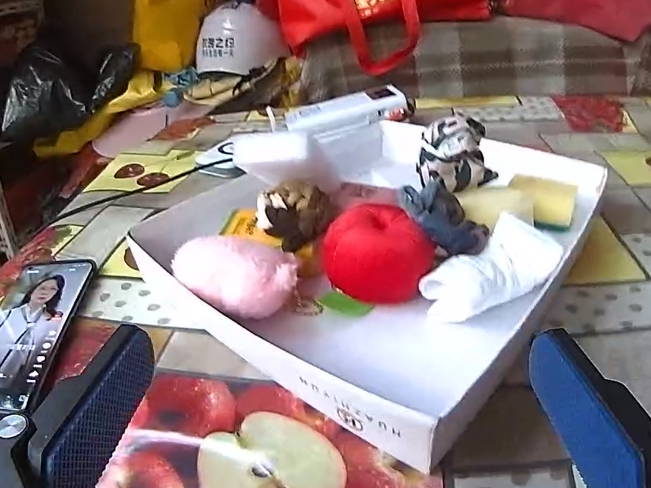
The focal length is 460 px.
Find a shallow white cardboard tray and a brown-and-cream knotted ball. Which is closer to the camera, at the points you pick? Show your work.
Shallow white cardboard tray: at (384, 361), depth ≈ 22.8 cm
Brown-and-cream knotted ball: at (292, 209), depth ≈ 29.5 cm
Compare the depths: 22.8 < 29.5
Answer: shallow white cardboard tray
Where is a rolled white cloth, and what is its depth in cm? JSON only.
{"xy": [495, 272], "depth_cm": 24.2}
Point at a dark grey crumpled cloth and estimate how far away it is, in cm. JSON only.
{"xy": [443, 217], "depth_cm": 26.7}
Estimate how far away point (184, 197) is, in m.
0.447
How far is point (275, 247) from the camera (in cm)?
26.6
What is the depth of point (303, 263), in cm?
28.4
